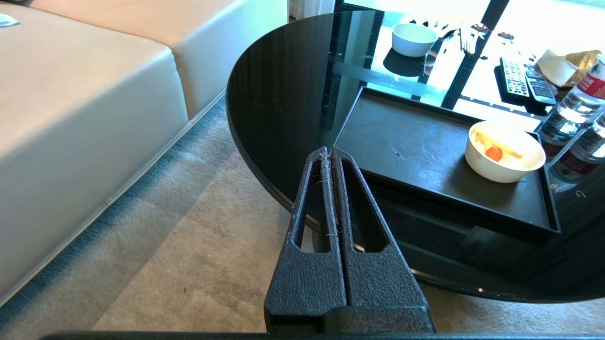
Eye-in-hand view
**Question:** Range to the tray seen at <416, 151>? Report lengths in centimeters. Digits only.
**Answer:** 55

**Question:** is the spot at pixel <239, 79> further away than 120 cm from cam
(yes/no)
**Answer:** No

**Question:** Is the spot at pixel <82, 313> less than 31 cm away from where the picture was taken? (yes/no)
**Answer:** No

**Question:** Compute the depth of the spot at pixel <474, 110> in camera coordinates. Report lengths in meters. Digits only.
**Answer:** 0.67

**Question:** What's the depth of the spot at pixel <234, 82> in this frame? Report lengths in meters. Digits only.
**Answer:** 0.66

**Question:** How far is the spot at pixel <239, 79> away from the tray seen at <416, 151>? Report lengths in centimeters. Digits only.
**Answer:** 40

